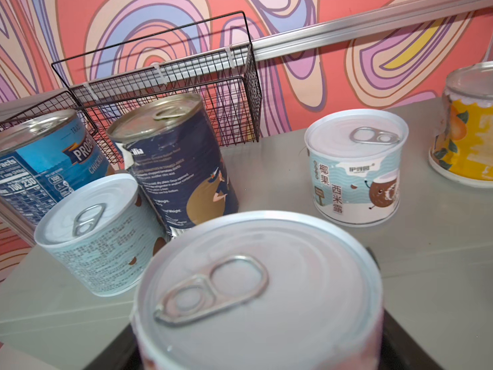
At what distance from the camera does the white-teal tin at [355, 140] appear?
~16.7 centimeters

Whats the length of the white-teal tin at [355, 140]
~9.3 centimeters

